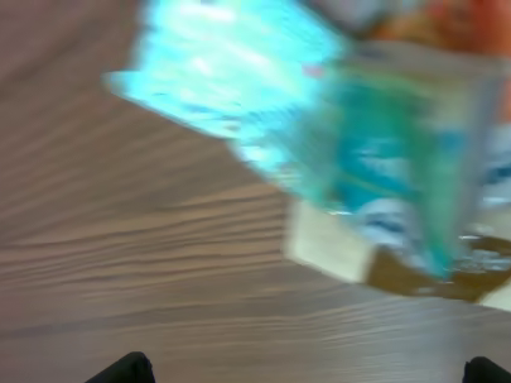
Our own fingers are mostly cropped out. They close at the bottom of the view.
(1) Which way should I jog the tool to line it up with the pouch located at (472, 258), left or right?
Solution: With the gripper as reference, the pouch located at (472, 258) sits to the right.
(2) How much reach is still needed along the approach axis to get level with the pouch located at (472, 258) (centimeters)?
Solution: Depth-wise, along the approach, the pouch located at (472, 258) lies in front of the fingers by 9.6 cm.
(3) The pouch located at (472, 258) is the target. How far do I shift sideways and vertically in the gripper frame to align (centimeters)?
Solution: The alignment correction needed for the pouch located at (472, 258) in the tool frame is 7.2 cm right and 2.2 cm down.
